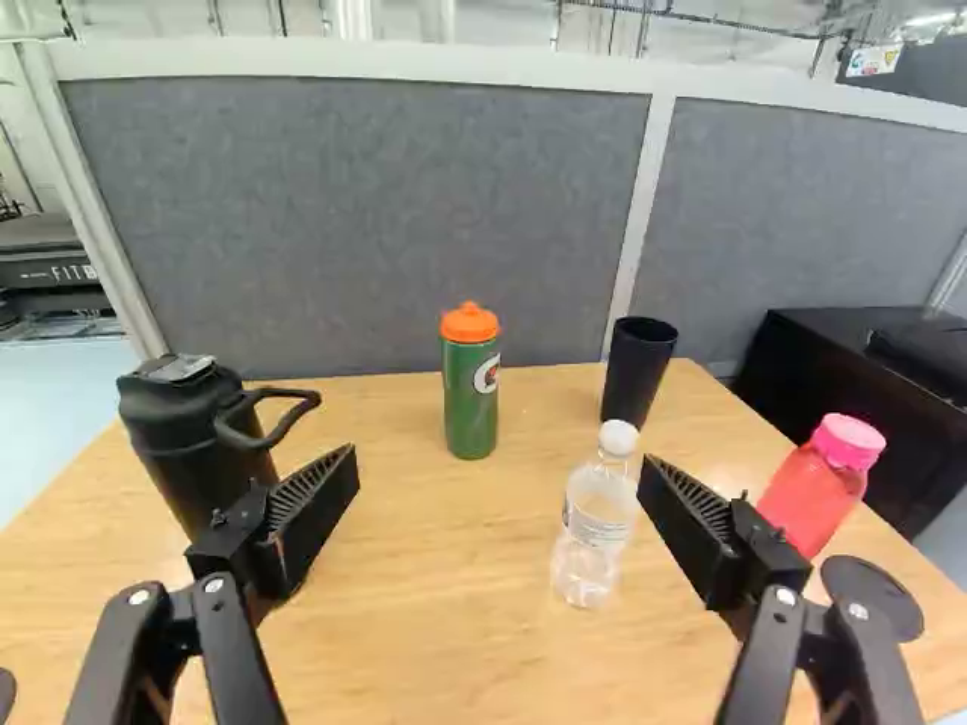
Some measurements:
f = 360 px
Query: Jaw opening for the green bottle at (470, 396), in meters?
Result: Approx. 0.071 meters
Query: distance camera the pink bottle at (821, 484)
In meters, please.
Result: Approx. 0.339 meters
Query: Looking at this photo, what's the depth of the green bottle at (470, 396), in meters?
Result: Approx. 0.461 meters
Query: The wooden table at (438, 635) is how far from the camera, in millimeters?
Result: Approx. 333 millimeters
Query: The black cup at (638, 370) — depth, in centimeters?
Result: Approx. 51.2 centimeters
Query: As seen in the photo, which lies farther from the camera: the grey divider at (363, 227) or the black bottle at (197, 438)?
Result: The grey divider
